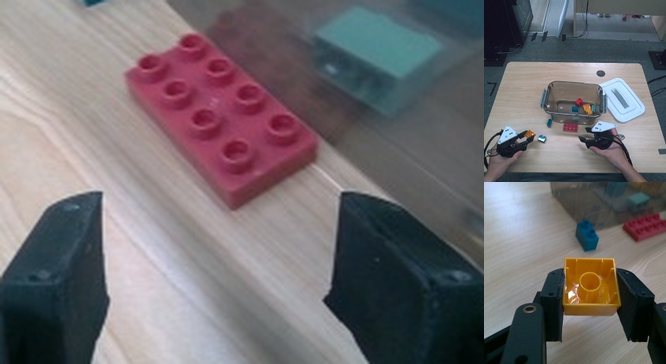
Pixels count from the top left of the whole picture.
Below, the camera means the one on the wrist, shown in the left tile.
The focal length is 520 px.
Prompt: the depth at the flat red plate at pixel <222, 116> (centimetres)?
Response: Around 16.0 cm.

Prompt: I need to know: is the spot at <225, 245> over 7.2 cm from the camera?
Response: yes

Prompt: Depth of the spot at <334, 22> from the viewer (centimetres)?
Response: The depth is 12.6 cm.

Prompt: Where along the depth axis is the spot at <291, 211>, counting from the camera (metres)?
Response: Looks like 0.148 m.

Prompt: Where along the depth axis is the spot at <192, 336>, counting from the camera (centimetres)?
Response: Around 12.7 cm.

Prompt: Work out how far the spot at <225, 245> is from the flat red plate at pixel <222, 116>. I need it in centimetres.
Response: Looks like 4.1 cm.

